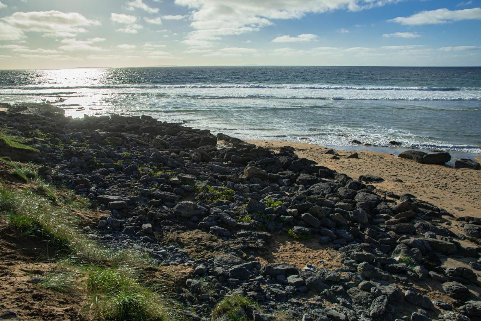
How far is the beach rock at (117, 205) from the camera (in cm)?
623.4
